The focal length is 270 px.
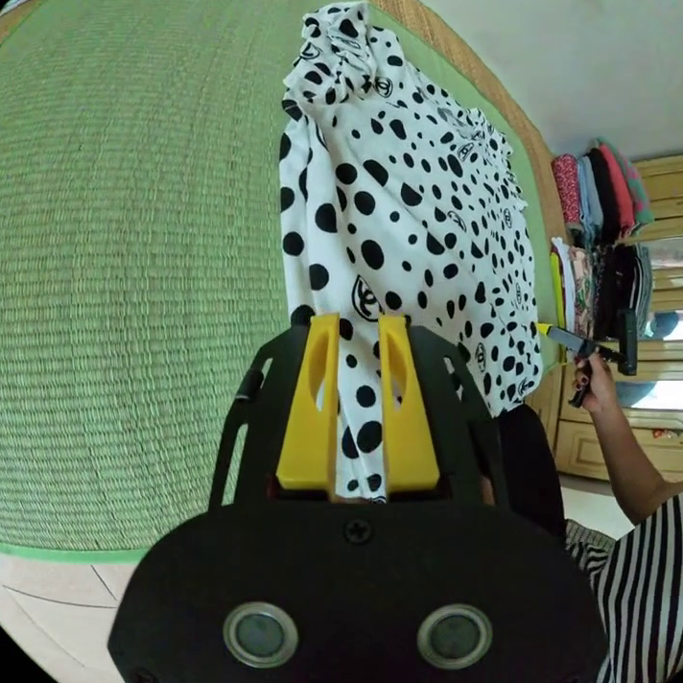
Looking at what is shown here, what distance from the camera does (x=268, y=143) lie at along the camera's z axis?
0.174m

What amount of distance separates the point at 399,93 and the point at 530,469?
62.1 centimetres

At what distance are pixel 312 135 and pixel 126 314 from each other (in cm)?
18.5

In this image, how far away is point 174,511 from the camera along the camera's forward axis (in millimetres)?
135

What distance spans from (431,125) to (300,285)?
0.312 m

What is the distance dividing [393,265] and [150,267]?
0.641 feet

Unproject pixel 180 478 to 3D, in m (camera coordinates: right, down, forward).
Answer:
(-0.102, 0.087, 0.141)

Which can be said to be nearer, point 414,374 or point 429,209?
point 414,374

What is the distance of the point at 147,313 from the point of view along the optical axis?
135 millimetres

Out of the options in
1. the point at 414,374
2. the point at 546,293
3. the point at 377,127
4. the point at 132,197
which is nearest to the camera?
the point at 414,374

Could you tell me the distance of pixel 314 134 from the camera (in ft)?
0.574

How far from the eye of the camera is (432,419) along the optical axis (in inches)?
2.99

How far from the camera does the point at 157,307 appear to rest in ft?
0.456

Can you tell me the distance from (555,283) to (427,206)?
59.8 cm

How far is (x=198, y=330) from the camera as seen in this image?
15.3 cm

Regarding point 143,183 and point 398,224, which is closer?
point 143,183

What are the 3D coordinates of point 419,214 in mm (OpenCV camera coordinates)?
(85, -140, 267)

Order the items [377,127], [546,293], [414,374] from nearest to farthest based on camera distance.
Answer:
[414,374]
[377,127]
[546,293]

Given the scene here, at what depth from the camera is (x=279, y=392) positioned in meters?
0.086

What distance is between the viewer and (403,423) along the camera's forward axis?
2.99 inches

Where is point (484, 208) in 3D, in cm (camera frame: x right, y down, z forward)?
(22.2, -20.6, 35.0)

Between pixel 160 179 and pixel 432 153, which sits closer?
pixel 160 179

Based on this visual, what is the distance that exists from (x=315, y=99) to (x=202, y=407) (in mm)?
263
